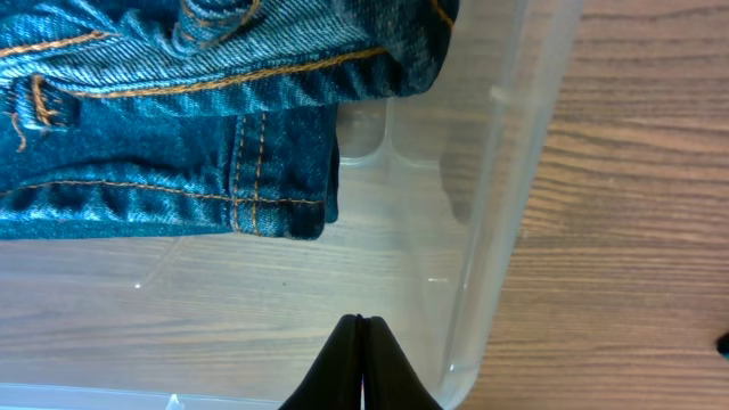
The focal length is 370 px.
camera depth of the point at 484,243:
22.7 cm
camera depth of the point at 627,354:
27.3 cm
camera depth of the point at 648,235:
22.2 cm
